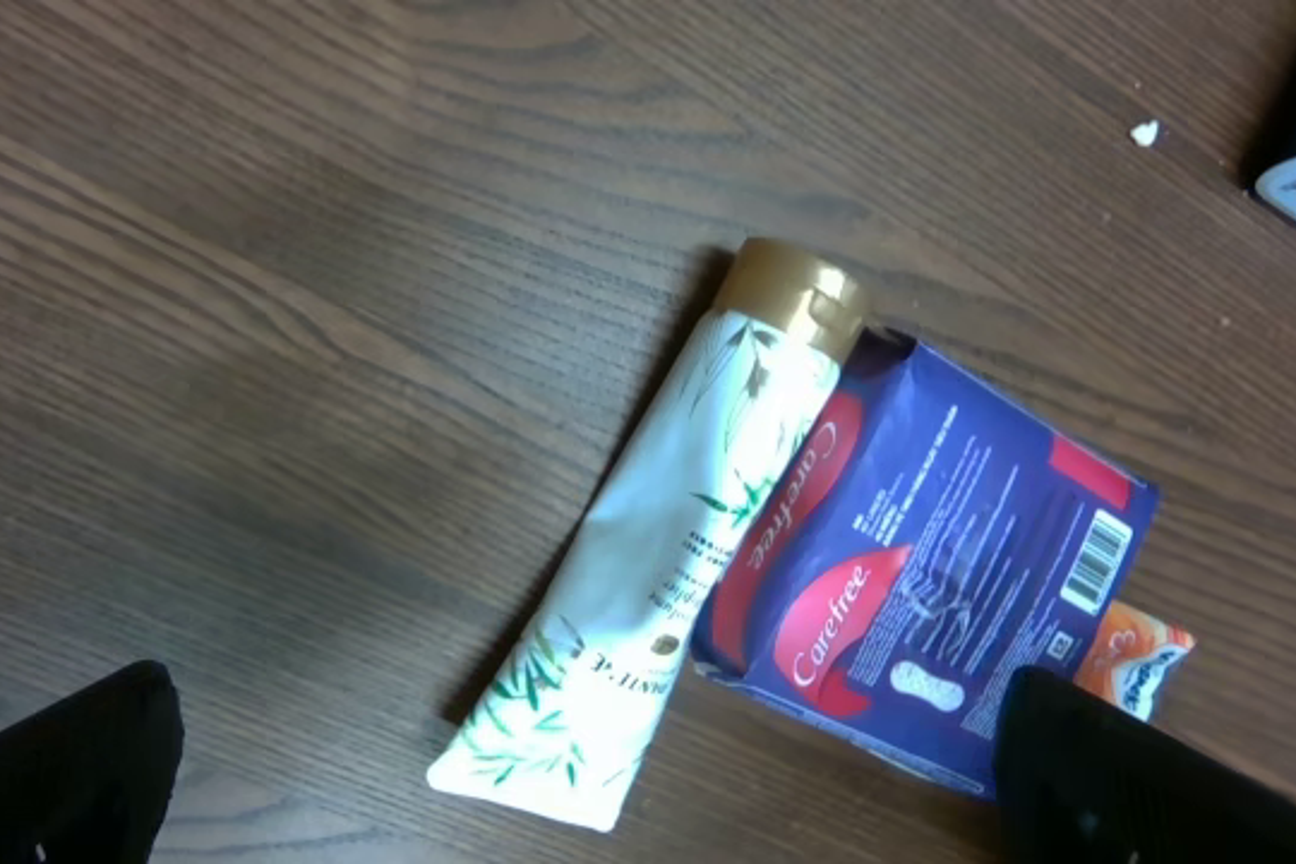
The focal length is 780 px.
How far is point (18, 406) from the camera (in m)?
0.240
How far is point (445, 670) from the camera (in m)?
0.276
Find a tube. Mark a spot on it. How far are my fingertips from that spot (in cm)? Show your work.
Where the fingertips would meet: at (567, 710), depth ≈ 9.5 cm
Tube: at (543, 754), depth ≈ 25.9 cm
Forward = object depth − fingertip depth = 25.9 − 9.5 = 16.4 cm
Right of the fingertips ≈ -1.0 cm
Down from the fingertips ≈ 7.3 cm
Total distance = √(forward² + right² + down²) = √(16.4² + (-1.0)² + 7.3²) = 18.0 cm
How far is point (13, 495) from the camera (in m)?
0.242
